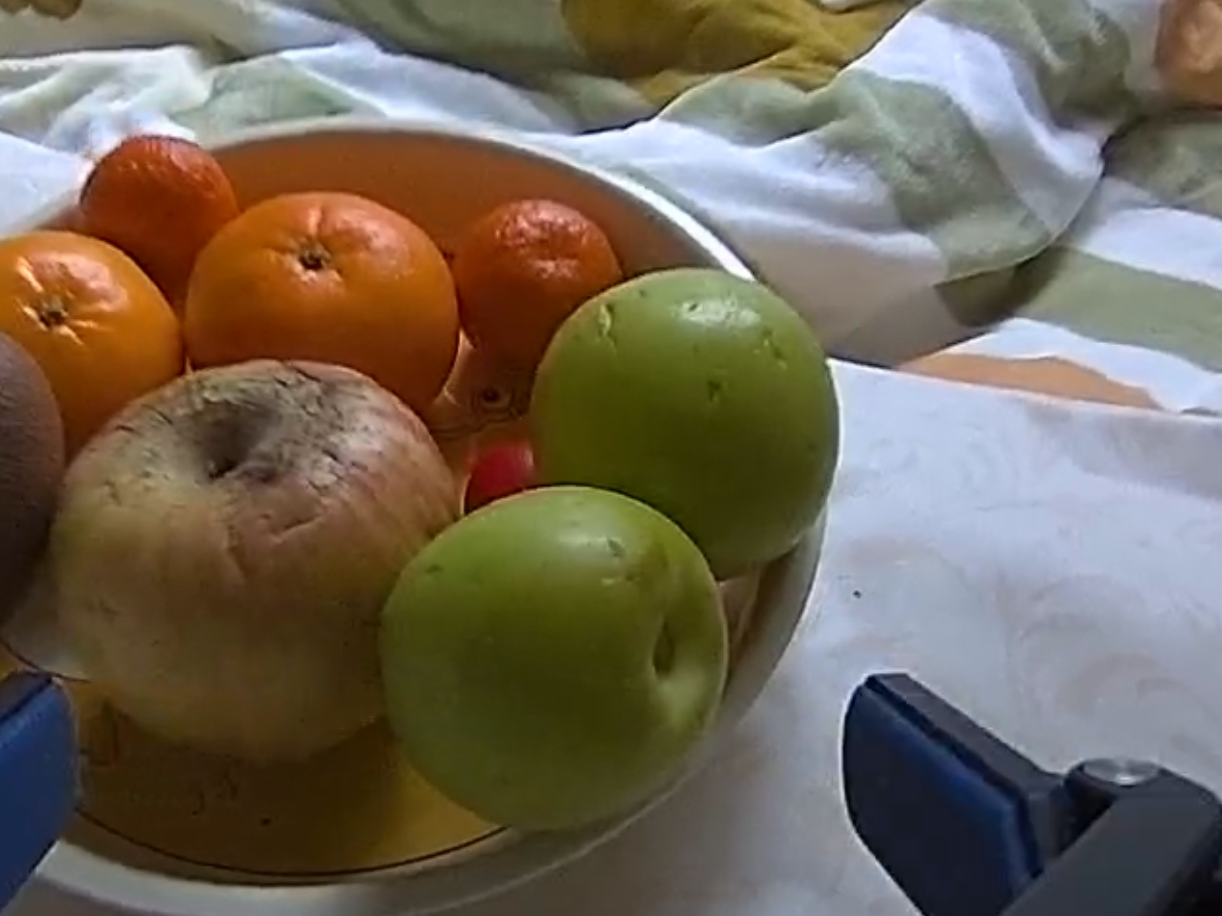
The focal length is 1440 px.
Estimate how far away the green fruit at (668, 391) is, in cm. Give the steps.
True size ~ 5.2 cm
Opposite edges: (558, 334), (832, 477)
Size in the image = sqrt((832 - 558)**2 + (477 - 334)**2) = 309 px
Distance from the camera = focal length * true size / size in the image = 1440 * 5.2 / 309 = 24.2 cm
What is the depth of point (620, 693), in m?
0.196
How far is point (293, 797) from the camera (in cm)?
24.6
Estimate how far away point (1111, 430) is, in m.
0.315
